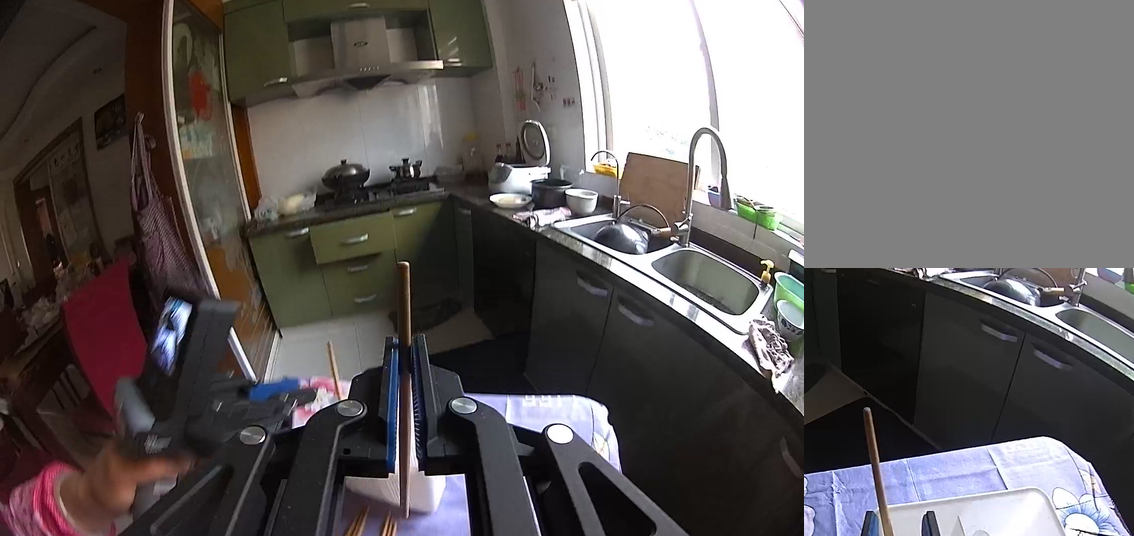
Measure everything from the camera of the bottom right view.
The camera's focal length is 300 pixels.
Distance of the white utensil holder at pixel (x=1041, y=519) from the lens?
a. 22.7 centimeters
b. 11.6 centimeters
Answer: a.
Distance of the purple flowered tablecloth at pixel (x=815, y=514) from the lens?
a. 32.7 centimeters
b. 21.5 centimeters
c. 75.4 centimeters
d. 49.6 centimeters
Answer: a.
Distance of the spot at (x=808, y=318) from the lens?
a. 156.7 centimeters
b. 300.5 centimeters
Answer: a.
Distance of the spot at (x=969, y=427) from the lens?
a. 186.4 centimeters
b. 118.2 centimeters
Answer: b.
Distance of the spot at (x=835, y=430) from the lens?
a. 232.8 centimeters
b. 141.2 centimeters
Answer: b.
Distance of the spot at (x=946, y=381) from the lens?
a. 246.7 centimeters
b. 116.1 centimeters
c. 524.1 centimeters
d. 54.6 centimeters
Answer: b.
